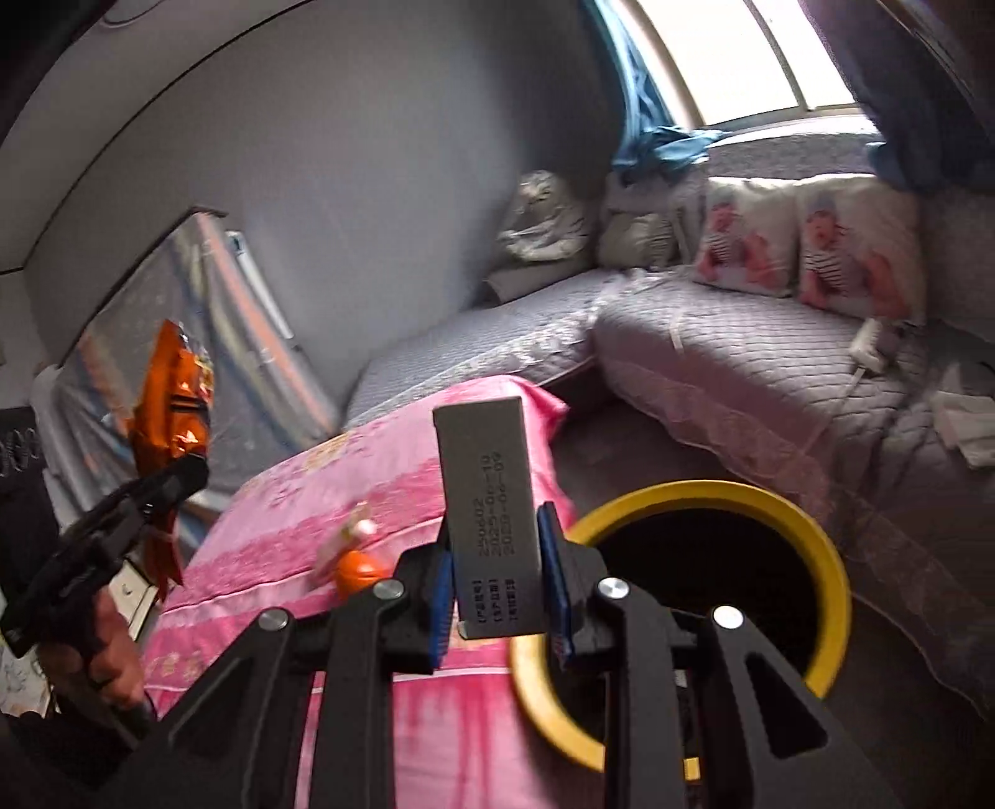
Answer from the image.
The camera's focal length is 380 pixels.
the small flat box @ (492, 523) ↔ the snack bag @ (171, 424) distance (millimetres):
160
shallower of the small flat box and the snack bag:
small flat box
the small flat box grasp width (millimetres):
24
